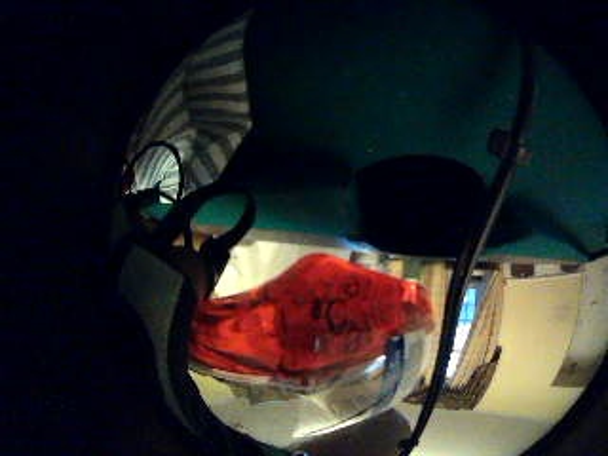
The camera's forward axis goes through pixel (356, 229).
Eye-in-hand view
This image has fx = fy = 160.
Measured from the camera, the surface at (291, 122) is 61 millimetres away.
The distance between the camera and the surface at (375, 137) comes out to 70 millimetres.
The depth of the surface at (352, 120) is 61 millimetres.
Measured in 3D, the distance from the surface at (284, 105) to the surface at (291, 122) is 11 millimetres.
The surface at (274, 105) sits 50 millimetres from the camera.
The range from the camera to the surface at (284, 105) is 51 millimetres.
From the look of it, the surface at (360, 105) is 53 millimetres from the camera.
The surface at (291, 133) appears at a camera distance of 68 millimetres.
